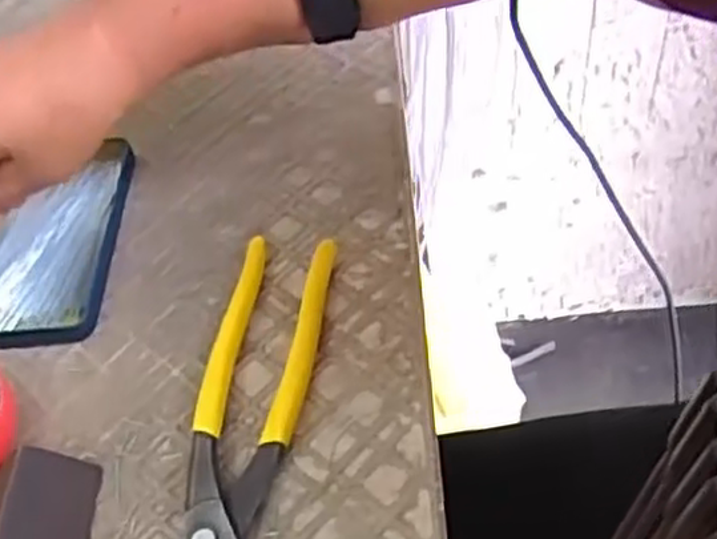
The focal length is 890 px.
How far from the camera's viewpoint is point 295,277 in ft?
1.406

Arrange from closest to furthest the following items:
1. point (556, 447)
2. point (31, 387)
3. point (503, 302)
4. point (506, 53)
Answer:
point (31, 387)
point (556, 447)
point (506, 53)
point (503, 302)

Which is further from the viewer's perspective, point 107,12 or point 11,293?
point 11,293

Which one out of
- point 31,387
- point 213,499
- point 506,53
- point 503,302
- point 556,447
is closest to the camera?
point 213,499

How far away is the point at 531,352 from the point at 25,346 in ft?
3.141

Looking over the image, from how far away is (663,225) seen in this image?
1.192 meters

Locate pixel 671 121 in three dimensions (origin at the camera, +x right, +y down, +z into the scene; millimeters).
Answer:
(358, -169, 1023)

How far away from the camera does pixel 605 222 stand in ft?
3.842

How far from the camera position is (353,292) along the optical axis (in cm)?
41.7

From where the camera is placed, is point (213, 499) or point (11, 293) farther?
point (11, 293)

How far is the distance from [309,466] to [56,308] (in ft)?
0.519

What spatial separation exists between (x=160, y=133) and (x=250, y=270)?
0.434ft

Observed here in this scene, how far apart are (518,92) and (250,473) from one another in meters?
0.725

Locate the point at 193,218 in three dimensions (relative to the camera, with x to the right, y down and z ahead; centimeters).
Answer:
(-8.5, -2.6, 46.2)

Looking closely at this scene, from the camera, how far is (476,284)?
1283mm

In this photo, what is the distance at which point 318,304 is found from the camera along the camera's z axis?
0.410 meters

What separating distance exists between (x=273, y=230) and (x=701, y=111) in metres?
0.739

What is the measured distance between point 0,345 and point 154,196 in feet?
0.363

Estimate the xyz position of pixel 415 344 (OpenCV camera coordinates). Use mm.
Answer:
(25, 33, 392)

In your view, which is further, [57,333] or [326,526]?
[57,333]

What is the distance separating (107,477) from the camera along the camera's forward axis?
372 mm

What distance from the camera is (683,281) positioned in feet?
4.230

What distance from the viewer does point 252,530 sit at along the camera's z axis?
0.346m
